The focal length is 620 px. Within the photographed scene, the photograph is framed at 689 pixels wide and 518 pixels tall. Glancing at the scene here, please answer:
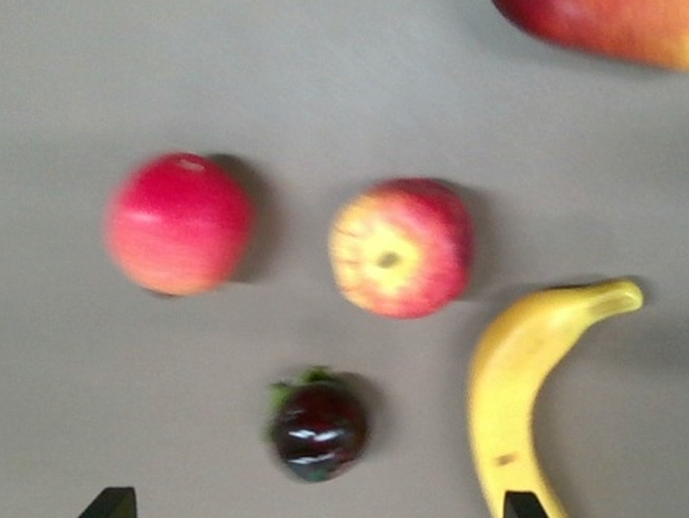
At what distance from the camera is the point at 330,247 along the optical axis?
1.216ft

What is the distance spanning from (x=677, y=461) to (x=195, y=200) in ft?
0.97

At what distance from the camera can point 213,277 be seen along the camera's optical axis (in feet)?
1.14

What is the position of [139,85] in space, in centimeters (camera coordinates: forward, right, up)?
(38.9, -12.6, 10.7)

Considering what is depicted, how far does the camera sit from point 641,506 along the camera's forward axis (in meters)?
0.34

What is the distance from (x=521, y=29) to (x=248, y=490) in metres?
0.34

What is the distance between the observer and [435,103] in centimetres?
33.2

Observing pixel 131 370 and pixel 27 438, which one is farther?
pixel 27 438

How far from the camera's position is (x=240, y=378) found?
41.5 centimetres

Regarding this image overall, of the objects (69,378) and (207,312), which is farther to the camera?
(69,378)

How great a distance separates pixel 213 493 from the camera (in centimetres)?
44.6

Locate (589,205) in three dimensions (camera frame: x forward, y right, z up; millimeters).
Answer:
(317, 126, 27)

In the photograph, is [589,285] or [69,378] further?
[69,378]

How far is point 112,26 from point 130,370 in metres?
0.23

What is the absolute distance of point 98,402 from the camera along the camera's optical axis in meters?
0.46

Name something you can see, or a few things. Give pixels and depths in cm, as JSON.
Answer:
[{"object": "banana", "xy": [521, 411], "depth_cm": 31.8}, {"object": "small dark red fruit", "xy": [318, 430], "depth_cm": 34.7}]

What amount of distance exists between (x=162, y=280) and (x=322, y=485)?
17.9 cm

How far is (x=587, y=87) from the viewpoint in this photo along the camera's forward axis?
12.02 inches
